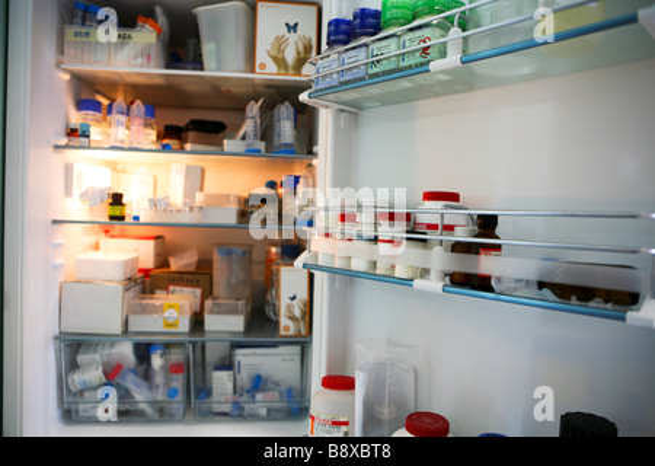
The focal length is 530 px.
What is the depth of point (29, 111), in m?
1.006
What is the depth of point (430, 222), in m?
0.757
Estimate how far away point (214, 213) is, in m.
1.148
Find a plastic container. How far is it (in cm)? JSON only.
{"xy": [232, 273], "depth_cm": 126.1}
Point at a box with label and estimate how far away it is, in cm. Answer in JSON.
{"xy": [96, 305], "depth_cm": 112.3}
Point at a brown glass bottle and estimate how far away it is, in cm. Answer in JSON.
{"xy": [485, 249], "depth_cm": 69.6}
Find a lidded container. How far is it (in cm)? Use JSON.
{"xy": [334, 407], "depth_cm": 87.2}
